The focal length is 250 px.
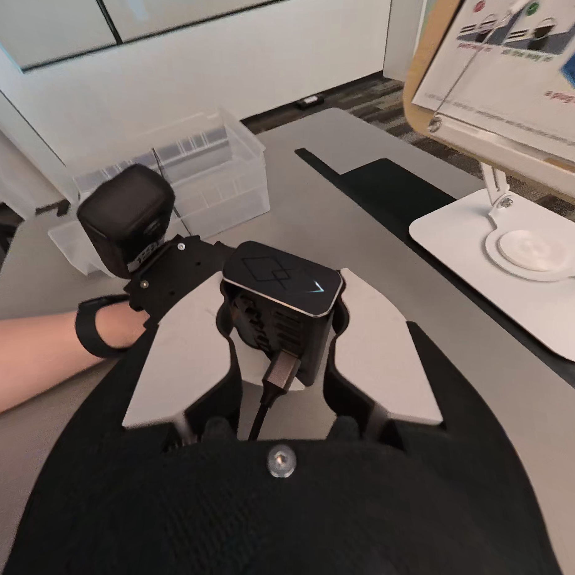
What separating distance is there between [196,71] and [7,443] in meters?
2.78

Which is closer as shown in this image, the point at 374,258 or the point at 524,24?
the point at 524,24

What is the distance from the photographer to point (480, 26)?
7.66 inches

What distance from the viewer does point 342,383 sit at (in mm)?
70

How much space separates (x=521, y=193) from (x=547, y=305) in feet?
5.24

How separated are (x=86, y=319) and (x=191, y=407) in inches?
9.22

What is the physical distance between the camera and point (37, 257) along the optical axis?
0.43 metres

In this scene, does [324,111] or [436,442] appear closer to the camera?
[436,442]

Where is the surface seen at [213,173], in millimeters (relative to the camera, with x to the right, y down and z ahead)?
(-94, -147, 321)

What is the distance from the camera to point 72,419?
0.201ft

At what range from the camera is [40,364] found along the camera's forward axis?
9.24 inches

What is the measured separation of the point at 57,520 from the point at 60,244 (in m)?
0.36

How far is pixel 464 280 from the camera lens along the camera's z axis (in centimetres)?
28.6

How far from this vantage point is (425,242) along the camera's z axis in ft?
1.06

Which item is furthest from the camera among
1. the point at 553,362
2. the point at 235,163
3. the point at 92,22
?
the point at 92,22

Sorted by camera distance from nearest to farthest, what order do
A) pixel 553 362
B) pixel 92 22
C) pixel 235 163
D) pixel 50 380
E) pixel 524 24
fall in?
pixel 524 24, pixel 553 362, pixel 50 380, pixel 235 163, pixel 92 22

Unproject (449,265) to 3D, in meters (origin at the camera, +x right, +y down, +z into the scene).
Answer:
(0.192, -0.026, 0.295)

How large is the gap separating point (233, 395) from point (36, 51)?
114.78 inches

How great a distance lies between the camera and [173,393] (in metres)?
0.07

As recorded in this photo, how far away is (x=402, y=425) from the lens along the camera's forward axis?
60 mm

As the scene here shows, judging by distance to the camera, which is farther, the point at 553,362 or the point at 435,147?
the point at 435,147

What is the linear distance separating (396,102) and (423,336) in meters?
3.02

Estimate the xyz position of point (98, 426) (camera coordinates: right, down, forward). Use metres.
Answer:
(-0.045, 0.033, 0.060)
